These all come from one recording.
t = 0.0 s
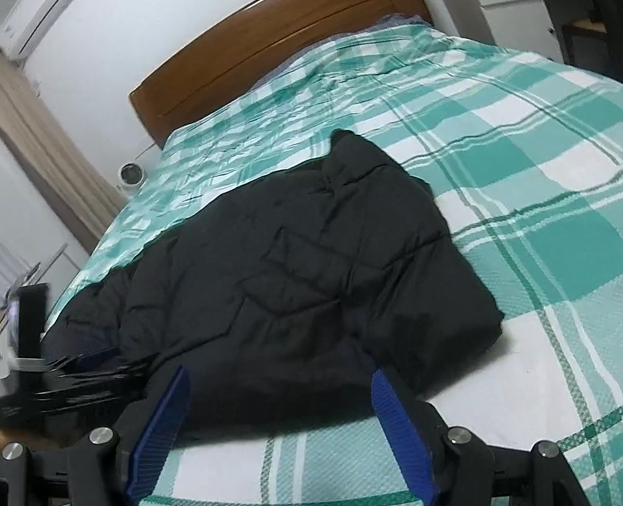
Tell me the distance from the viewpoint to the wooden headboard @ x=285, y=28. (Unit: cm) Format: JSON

{"estimate_cm": 151.0}

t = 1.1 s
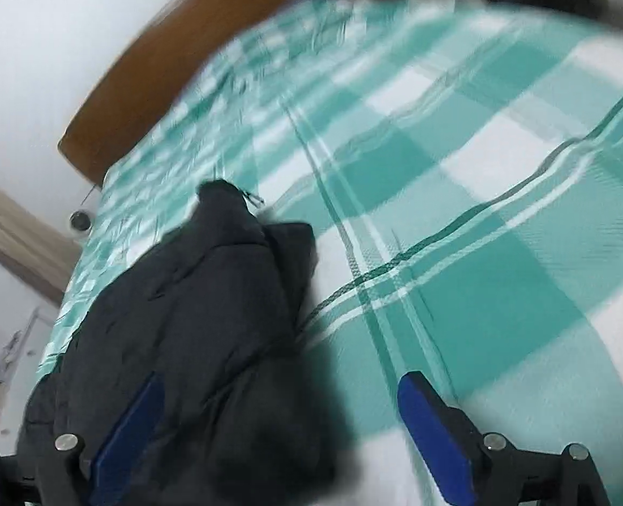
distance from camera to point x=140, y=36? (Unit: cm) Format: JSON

{"estimate_cm": 133.9}

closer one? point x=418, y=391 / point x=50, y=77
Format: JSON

{"estimate": "point x=418, y=391"}

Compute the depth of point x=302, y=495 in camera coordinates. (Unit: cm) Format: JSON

{"estimate_cm": 13.9}

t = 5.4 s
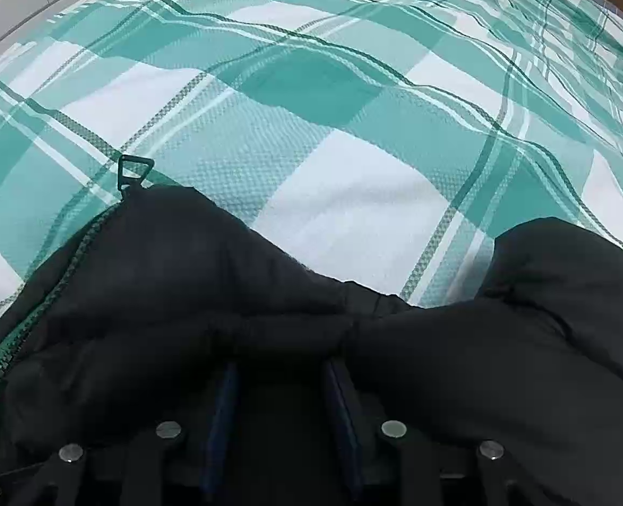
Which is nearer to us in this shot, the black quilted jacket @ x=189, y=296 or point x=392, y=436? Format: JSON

{"estimate": "point x=392, y=436"}

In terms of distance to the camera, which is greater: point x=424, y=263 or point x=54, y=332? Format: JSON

{"estimate": "point x=424, y=263"}

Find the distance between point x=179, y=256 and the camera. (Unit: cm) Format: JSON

{"estimate_cm": 10.1}

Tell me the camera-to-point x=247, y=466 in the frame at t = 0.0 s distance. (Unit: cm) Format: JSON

{"estimate_cm": 17.5}

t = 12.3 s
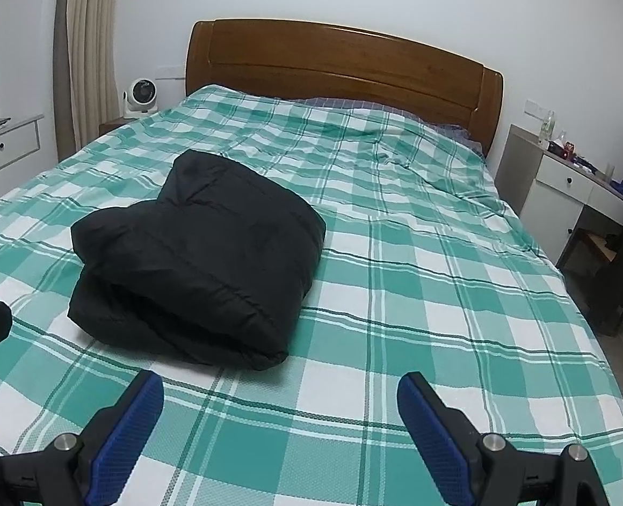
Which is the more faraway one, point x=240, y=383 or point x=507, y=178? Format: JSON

{"estimate": "point x=507, y=178"}

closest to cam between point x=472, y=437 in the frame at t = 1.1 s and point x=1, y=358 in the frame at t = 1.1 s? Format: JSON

{"estimate": "point x=472, y=437 in the frame at t = 1.1 s"}

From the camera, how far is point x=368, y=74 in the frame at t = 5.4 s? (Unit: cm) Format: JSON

{"estimate_cm": 22.5}

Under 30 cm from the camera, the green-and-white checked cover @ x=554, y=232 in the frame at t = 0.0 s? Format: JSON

{"estimate": true}

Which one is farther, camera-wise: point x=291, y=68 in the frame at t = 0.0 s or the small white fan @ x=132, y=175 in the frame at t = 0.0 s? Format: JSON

{"estimate": "small white fan @ x=132, y=175 in the frame at t = 0.0 s"}

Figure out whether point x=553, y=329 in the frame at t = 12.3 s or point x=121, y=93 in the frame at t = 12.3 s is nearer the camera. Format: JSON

{"estimate": "point x=553, y=329 in the frame at t = 12.3 s"}

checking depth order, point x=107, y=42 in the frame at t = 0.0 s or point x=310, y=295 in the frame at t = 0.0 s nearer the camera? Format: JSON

{"estimate": "point x=310, y=295 in the frame at t = 0.0 s"}

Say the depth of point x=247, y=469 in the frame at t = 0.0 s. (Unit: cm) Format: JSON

{"estimate_cm": 17.2}

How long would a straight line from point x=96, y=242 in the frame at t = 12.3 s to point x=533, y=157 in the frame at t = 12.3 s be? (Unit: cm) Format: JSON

{"estimate_cm": 192.4}

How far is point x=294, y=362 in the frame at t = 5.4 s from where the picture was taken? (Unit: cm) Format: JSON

{"estimate_cm": 10.1}

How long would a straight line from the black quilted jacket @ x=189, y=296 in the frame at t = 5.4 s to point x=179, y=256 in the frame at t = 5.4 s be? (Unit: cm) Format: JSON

{"estimate_cm": 1.4}

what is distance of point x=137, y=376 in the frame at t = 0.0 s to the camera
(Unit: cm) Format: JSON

{"estimate_cm": 21.8}

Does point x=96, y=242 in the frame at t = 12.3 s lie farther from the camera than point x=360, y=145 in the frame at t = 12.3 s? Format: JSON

{"estimate": false}

